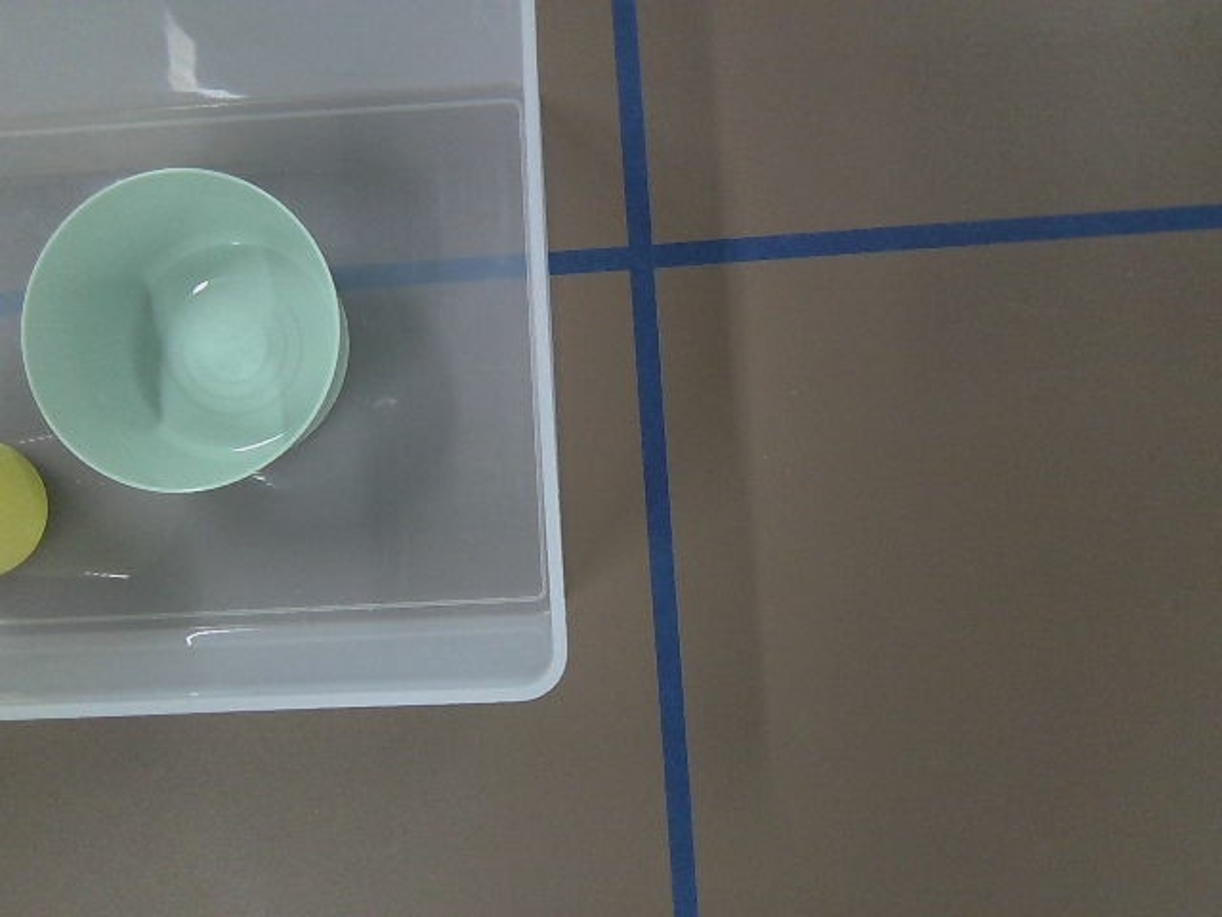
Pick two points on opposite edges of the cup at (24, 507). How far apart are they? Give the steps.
Actual span ≈ 4.3 cm
Endpoints: (24, 457), (24, 562)
Span in pixels = 562 − 457 = 105 px
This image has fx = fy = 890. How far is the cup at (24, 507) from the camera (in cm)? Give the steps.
Distance = focal length × actual span / span in pixels = 890 × 4.3 / 105 = 36.4 cm
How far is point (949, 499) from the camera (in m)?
0.366
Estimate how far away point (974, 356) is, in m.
0.367
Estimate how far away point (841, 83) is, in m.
0.371
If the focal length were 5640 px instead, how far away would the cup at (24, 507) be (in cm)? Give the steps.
Distance = focal length × actual span / span in pixels = 5640 × 4.3 / 105 = 231.0 cm
